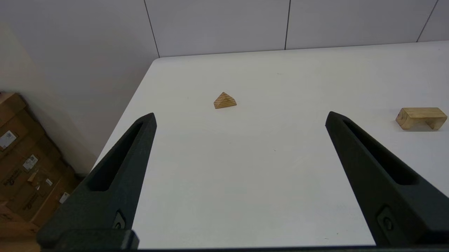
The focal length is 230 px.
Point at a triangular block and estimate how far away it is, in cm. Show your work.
Location: (225, 100)
Endpoints: (214, 101), (233, 98)
Apparent size = sqrt((233 - 214)^2 + (101 - 98)^2) = 19 px
Actual size ≈ 4.1 cm
Depth = focal length * actual size / apparent size = 230 * 4.1 / 19 = 49.6 cm
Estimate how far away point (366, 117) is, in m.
0.450
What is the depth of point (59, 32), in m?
0.670
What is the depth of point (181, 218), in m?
0.309
